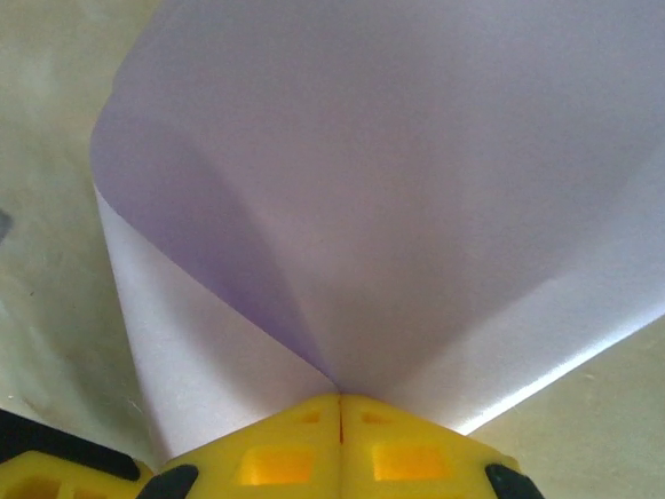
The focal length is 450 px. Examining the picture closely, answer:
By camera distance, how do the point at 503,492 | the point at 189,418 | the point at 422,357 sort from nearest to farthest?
the point at 503,492, the point at 422,357, the point at 189,418

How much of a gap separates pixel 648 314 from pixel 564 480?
34 mm

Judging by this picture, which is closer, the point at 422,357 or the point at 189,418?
the point at 422,357

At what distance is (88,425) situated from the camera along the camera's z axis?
0.425ft

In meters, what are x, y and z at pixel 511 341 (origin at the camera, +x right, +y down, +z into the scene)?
(0.031, 0.016, 0.076)

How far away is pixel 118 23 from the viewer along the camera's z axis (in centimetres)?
9.3

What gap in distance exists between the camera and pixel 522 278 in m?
0.073

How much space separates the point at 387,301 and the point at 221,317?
0.037 meters

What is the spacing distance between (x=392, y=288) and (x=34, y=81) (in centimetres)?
9.7

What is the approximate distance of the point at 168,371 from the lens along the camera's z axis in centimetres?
10.7

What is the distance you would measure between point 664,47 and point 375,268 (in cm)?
5.3

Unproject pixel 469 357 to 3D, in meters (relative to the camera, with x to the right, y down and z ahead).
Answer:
(0.025, 0.019, 0.080)

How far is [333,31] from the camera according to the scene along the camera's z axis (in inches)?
3.00

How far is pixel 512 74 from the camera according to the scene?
0.067 m

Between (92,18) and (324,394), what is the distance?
0.304 feet

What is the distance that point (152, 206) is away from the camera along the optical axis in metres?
0.101

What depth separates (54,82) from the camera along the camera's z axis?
0.104 metres

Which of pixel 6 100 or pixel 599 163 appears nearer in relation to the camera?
pixel 599 163

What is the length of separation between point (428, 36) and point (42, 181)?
0.327 ft

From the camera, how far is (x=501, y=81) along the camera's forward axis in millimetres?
68

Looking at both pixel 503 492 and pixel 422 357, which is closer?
pixel 503 492

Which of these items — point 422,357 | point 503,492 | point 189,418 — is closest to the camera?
point 503,492

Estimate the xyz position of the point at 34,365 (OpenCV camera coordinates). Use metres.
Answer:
(-0.088, 0.035, 0.133)
